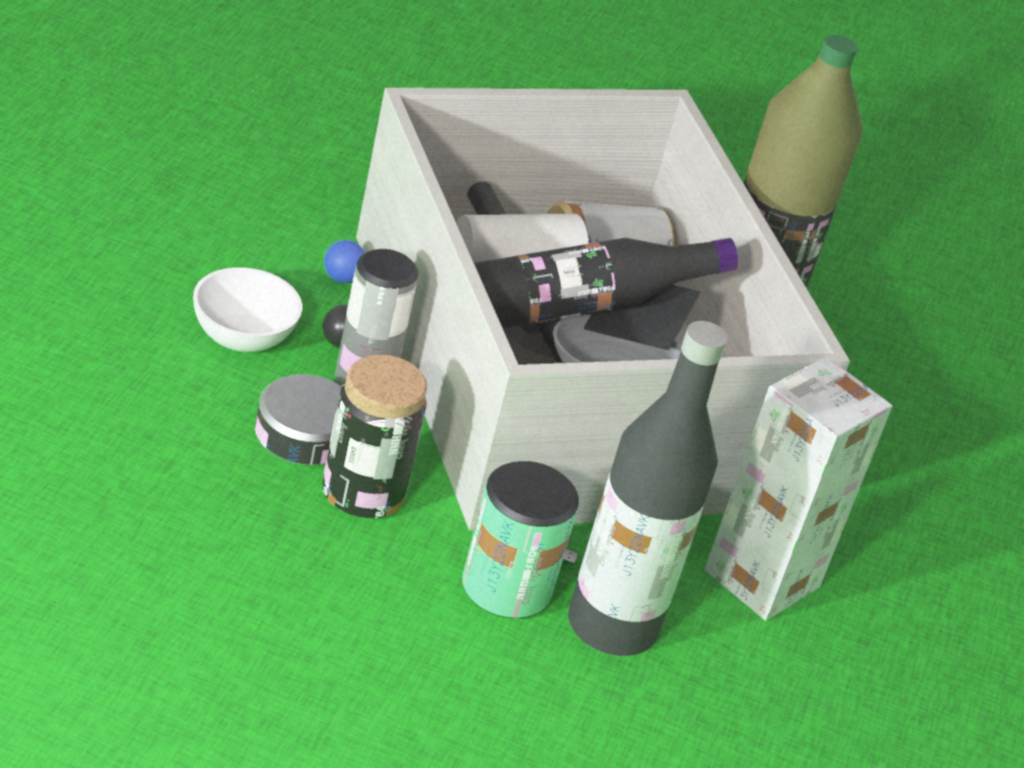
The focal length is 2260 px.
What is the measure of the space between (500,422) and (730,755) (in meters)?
0.317

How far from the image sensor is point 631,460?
1.687 meters

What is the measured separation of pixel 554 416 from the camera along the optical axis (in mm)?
1813

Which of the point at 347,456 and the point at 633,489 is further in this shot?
the point at 347,456

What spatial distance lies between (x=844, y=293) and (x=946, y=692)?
0.532 m

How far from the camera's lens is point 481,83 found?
2.411 m

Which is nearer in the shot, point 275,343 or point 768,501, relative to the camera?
point 768,501

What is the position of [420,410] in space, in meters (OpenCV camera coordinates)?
(-0.073, 0.021, 1.807)

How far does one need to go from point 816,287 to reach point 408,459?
58.8 cm

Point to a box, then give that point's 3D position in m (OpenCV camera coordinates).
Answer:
(796, 486), at (0.224, 0.081, 1.781)

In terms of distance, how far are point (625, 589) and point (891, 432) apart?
443mm

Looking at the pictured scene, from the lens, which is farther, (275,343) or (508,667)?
(275,343)

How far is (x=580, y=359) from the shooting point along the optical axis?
1950 millimetres

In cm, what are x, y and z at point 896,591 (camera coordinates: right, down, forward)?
(32.7, 17.6, 192.0)

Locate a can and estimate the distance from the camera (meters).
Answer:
[298, 418], 1.884 meters

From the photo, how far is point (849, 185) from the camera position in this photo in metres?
2.401

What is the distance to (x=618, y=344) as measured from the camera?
6.473 feet

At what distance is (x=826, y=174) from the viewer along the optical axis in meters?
2.025

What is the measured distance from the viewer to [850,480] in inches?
71.18
